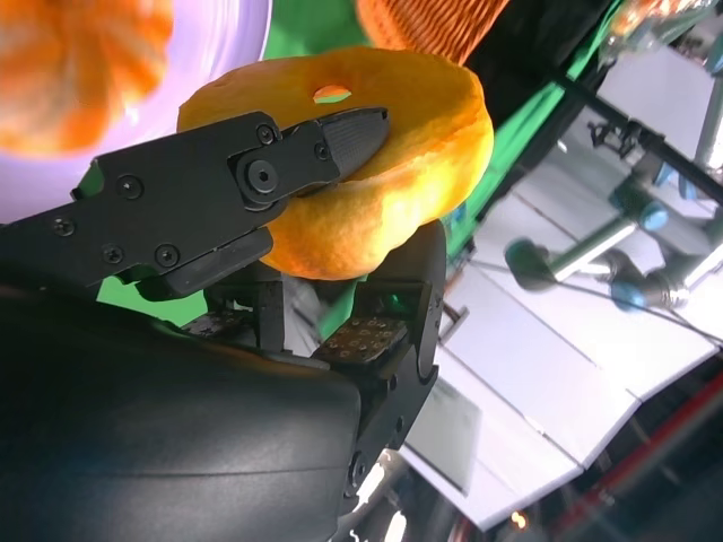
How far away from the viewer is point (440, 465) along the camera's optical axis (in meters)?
1.215

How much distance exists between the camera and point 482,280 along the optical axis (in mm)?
2183

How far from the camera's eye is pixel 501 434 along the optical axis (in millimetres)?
2220

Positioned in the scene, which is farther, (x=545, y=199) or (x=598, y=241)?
(x=545, y=199)

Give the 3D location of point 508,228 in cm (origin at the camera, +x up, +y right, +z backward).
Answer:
(19.1, 65.8, -203.1)

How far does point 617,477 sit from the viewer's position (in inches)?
134.63

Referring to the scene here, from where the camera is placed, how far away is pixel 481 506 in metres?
2.393

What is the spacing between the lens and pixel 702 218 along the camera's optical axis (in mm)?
1505

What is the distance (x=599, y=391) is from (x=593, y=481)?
6.321ft

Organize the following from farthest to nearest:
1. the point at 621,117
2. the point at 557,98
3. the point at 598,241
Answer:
the point at 598,241 > the point at 557,98 > the point at 621,117

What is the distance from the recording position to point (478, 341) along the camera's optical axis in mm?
2186

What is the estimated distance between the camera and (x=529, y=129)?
35.73 inches

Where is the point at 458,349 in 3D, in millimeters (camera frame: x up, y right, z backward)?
(-401, 460, -2212)

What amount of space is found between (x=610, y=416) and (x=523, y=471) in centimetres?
52.0

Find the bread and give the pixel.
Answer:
(372, 168)

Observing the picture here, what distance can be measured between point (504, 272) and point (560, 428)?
0.799 meters

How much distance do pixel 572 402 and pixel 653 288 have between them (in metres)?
0.773

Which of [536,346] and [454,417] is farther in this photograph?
[536,346]
